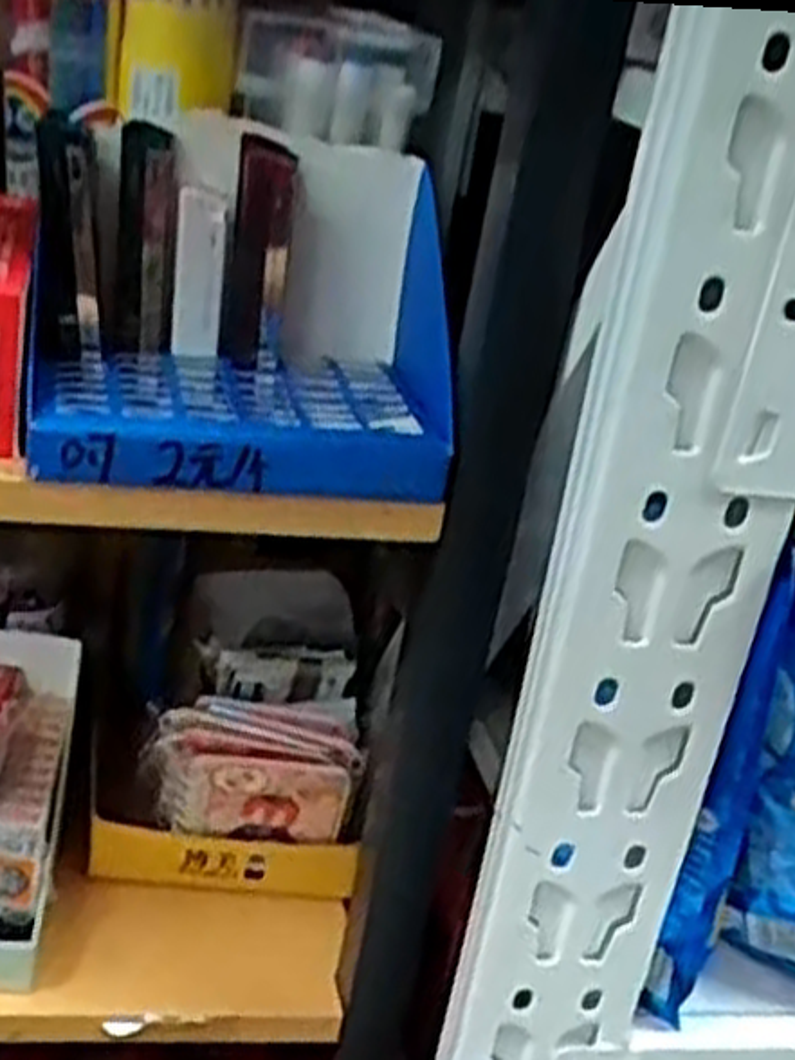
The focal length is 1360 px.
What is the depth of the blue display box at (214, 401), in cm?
55.8
